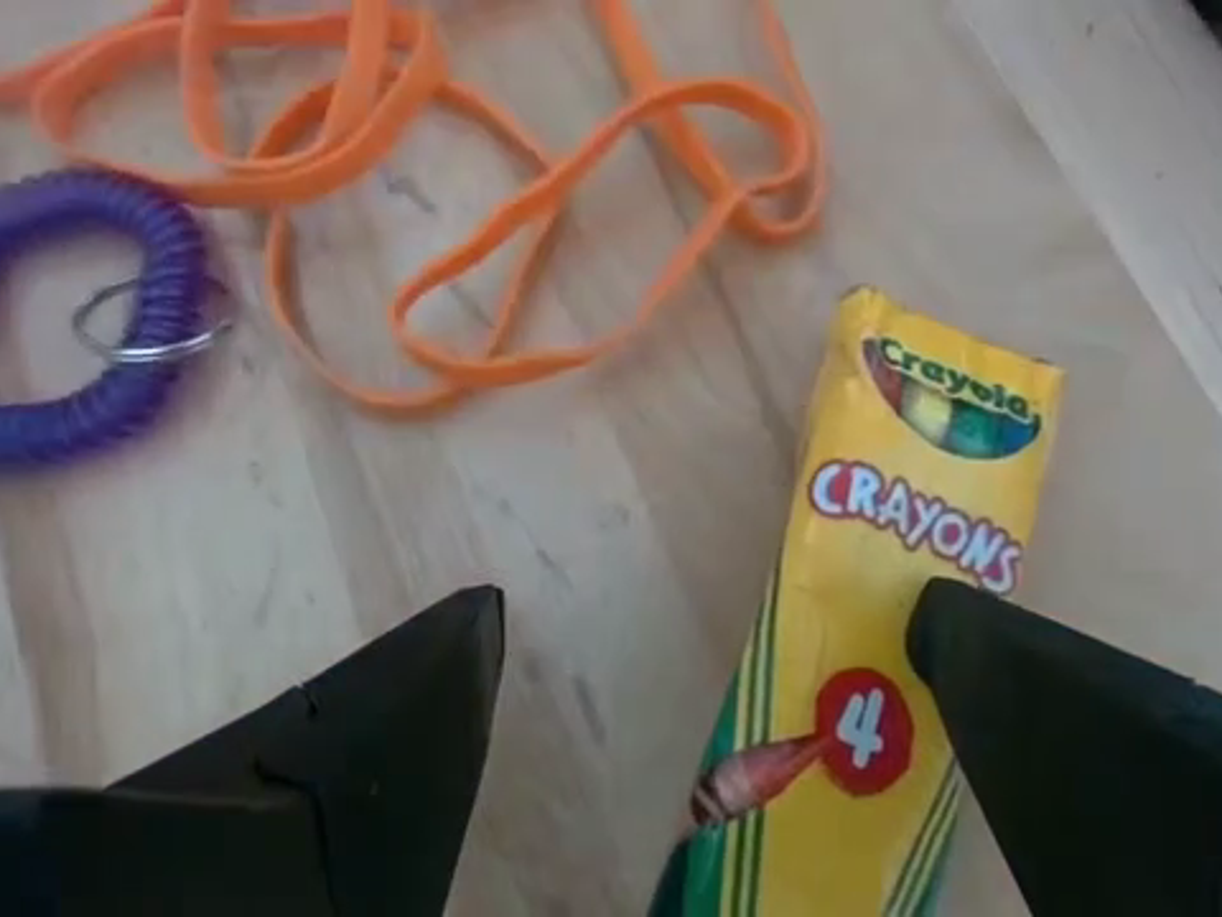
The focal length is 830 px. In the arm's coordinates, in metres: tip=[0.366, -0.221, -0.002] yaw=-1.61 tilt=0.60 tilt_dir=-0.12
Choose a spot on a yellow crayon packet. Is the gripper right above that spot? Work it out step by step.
Yellow crayon packet: pixel (899, 533)
Going straight down, the gripper lands at: (711, 611)
Error right in the picture ≈ 0.022 m
Error up in the picture ≈ 0.009 m
Picture right, in the arm's axes = (cos(yaw), sin(yaw)) = (cos(-1.61), sin(-1.61)) = (-0.039, -0.999)
Picture up, in the arm's axes = (-sin(yaw), cos(yaw)) = (0.999, -0.039)
Move = error right · picture right + error up · picture up = 0.022 · (-0.039, -0.999) + 0.009 · (0.999, -0.039) = (0.008, -0.022) m
Target = tip + move = (0.366, -0.221) + (0.008, -0.022) = (0.374, -0.243) m
Distance to move = √(0.008² + (-0.022)²) = 0.023 m
Lined up (within 0.02 m)? 0.023 ≥ 0.02, so no
